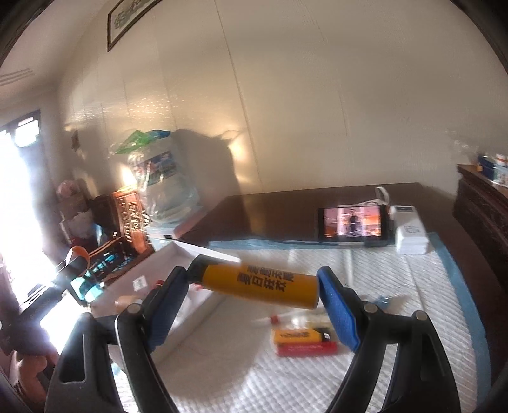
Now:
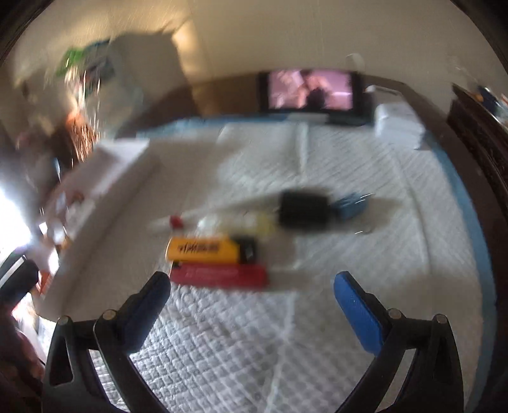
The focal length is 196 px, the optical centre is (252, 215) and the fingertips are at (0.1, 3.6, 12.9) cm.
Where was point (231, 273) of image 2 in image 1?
[316, 347]
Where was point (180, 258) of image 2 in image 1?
[283, 341]
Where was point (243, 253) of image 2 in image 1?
[323, 336]
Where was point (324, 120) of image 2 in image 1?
[361, 246]
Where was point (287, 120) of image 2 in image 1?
[336, 247]
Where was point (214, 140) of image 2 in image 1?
[286, 261]
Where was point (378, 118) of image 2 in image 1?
[397, 239]
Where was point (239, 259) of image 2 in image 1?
[321, 339]
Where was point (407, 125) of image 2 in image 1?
[417, 240]
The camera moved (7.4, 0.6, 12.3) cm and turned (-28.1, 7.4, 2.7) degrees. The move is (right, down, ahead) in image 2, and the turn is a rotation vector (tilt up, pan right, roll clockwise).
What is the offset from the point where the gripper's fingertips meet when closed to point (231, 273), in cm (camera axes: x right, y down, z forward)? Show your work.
Match in image 1: (316, 347)
Lens distortion: too large to triangulate
Estimated depth ≈ 13.5 cm
Right of the camera = (x - centre x) · depth / focal length = (231 - 252) · 13.5 / 196 = -1.4 cm
Down from the camera = (y - centre y) · depth / focal length = (273 - 215) · 13.5 / 196 = 4.0 cm
From the fingertips = (right, down, depth) - fingertips = (-1.4, 4.0, 13.5) - (0.1, 3.6, 12.9) = (-1.5, 0.4, 0.6) cm
If I closed now, would that point be between the fingertips? yes
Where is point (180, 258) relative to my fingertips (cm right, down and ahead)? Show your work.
Match in image 1: (283, 341)
Lens distortion: too large to triangulate
Estimated depth ≈ 14.3 cm
Right of the camera ≈ -5.6 cm
Down from the camera ≈ 3.3 cm
From the fingertips = (right, down, depth) - fingertips = (-5.6, 3.3, 14.3) - (0.1, 3.6, 12.9) = (-5.7, -0.3, 1.4) cm
If I closed now, would that point be between the fingertips? no
